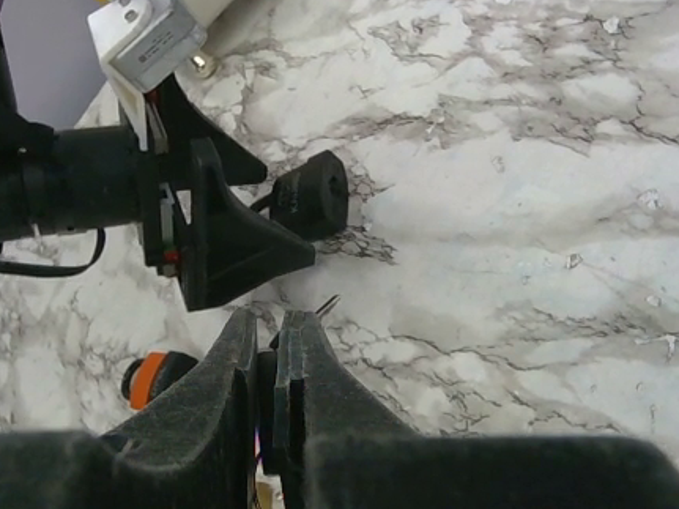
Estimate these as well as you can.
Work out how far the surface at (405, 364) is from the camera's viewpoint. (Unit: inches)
13.3
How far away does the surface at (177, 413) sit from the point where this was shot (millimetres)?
84
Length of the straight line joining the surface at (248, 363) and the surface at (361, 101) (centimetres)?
37.7
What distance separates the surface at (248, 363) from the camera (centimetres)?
10.6
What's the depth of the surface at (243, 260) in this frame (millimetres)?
352
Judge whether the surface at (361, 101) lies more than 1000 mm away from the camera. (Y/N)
N
